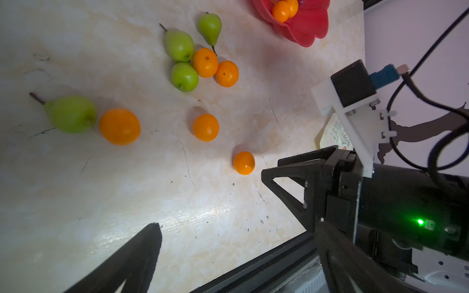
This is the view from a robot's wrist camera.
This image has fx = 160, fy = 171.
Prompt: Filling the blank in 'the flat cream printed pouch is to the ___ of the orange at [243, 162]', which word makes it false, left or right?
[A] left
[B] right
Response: A

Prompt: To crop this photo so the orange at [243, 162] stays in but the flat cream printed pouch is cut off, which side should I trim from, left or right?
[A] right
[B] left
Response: A

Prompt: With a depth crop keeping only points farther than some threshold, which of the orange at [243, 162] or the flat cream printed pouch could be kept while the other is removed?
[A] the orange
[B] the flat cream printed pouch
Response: B

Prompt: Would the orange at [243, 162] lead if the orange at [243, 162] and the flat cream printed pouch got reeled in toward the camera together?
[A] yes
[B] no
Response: A

